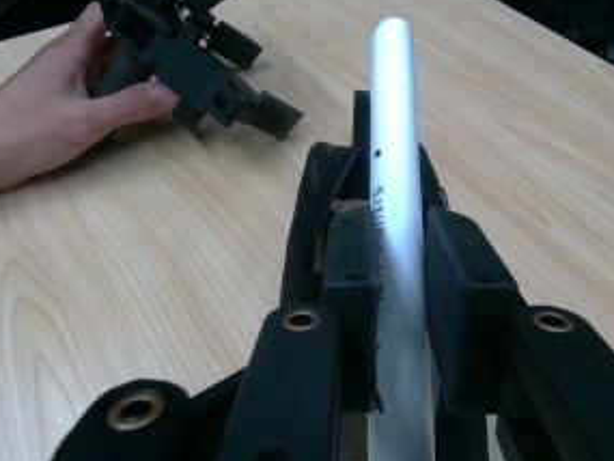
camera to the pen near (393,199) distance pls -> 10.8 cm
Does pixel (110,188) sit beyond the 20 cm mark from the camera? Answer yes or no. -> yes
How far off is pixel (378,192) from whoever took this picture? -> 11.2 cm
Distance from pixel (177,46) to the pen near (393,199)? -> 21.2 cm
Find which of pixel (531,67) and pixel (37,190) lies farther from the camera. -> pixel (531,67)
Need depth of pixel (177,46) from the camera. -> 27.2 cm
